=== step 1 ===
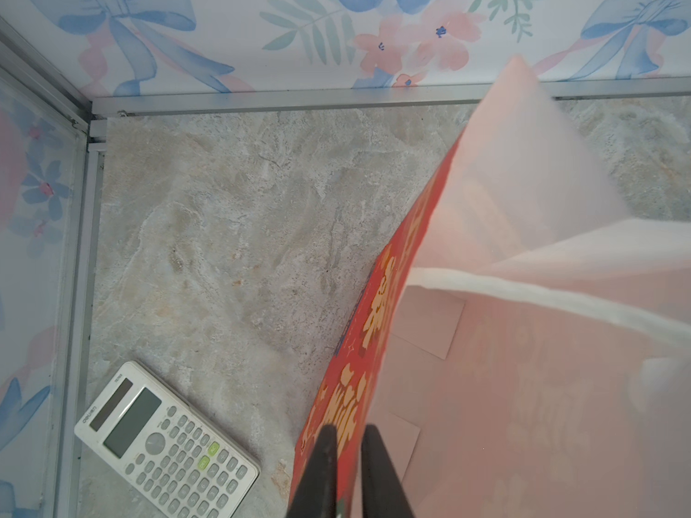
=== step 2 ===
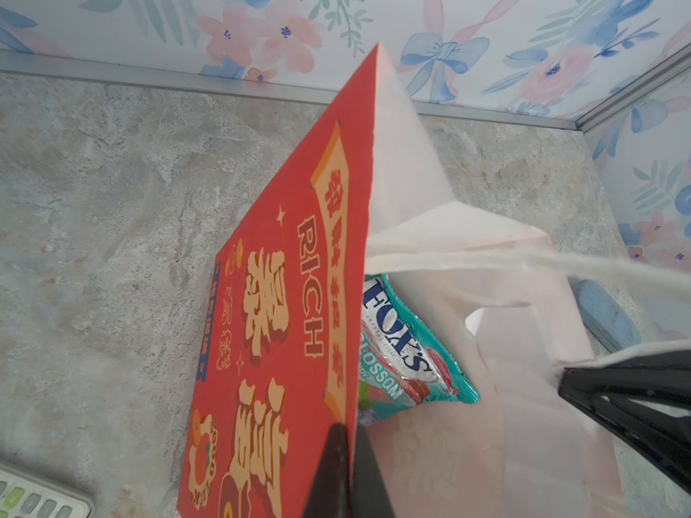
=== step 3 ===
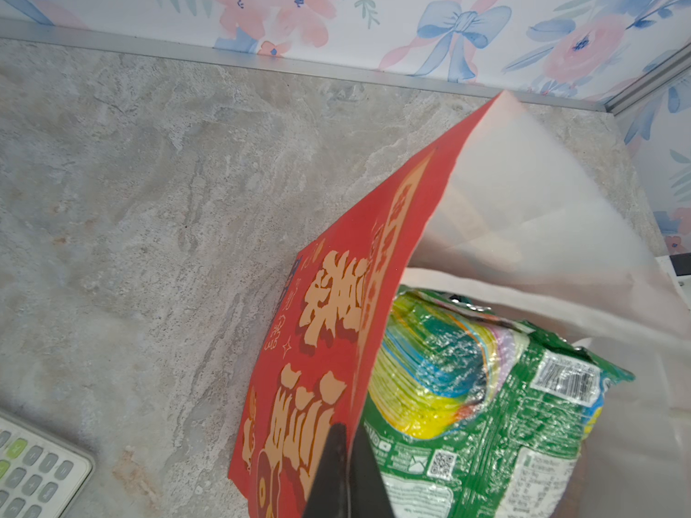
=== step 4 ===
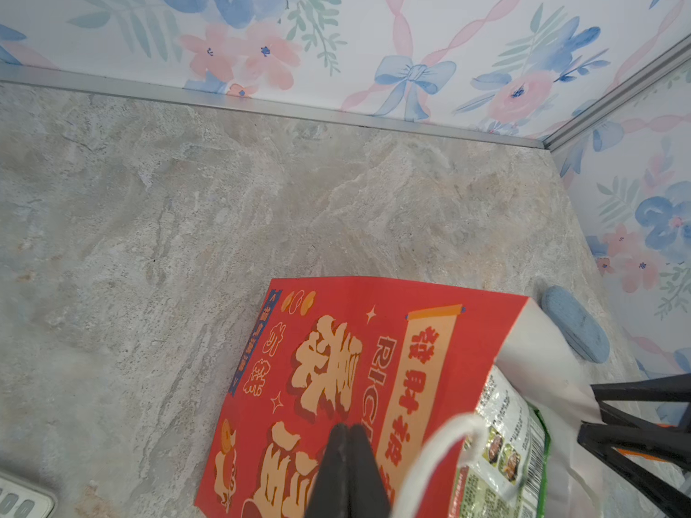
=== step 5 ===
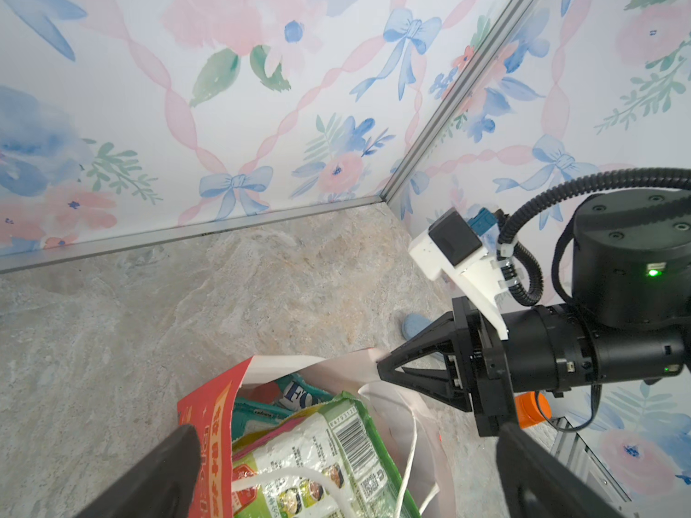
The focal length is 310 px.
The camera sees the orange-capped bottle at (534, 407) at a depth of 0.568 m.
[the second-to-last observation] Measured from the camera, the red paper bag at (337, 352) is 0.210 m away.
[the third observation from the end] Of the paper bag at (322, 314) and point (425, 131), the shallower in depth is the paper bag at (322, 314).
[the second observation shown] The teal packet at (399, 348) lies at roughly 0.194 m from the camera.
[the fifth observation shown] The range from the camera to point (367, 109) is 0.652 m.
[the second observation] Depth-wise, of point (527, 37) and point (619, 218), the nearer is point (527, 37).
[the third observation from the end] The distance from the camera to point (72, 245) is 0.281 m.
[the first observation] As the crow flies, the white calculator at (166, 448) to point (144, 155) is 0.299 m.
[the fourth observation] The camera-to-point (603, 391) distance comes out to 0.207 m.
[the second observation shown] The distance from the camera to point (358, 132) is 0.097 m.
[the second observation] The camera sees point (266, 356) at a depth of 0.134 m.
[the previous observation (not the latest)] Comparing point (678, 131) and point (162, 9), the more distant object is point (678, 131).
